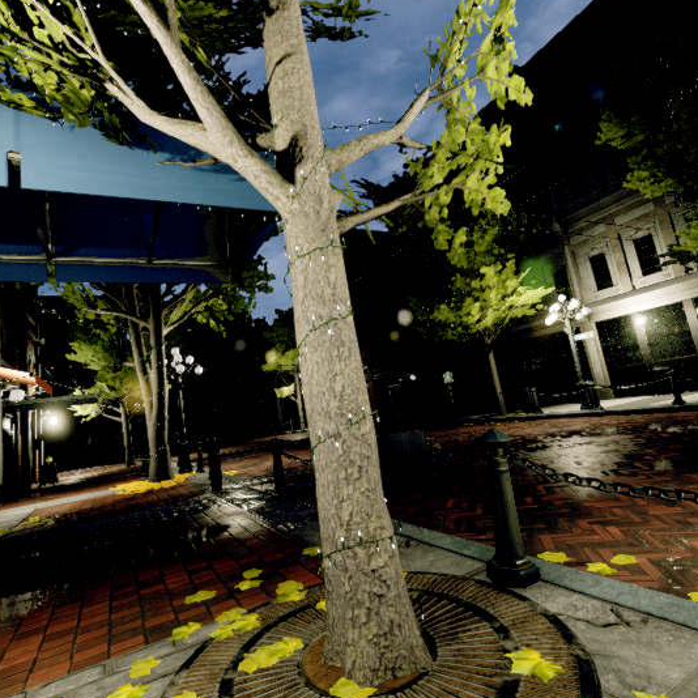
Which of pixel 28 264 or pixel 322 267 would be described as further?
pixel 28 264

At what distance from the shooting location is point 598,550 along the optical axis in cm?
318

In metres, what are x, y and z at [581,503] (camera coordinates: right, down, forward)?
(2.32, 1.55, 4.38)

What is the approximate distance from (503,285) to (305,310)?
1446cm

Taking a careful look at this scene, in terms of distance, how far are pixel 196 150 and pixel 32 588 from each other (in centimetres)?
416

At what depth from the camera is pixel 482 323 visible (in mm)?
15546

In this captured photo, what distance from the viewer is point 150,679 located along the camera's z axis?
79.4 inches

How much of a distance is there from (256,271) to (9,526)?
27.6 ft

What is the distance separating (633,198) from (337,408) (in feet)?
57.2

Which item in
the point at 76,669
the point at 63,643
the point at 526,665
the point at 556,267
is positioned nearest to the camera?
the point at 526,665

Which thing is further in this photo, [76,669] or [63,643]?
[63,643]

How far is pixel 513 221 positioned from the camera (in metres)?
16.2

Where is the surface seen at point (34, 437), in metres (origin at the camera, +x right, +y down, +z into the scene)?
(-13.39, 3.74, 17.20)

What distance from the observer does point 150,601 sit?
9.95 feet

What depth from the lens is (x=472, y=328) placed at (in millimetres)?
16118

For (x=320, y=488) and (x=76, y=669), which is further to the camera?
(x=76, y=669)

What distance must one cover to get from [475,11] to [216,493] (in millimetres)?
7466

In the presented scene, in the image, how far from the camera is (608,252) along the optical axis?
638 inches

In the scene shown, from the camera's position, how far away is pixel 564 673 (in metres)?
1.70

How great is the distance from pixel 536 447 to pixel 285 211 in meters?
7.78

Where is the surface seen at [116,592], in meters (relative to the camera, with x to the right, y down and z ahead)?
(-1.86, 1.95, 3.30)

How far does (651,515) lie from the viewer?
377 cm

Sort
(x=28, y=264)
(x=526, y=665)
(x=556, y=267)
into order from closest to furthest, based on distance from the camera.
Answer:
(x=526, y=665)
(x=28, y=264)
(x=556, y=267)
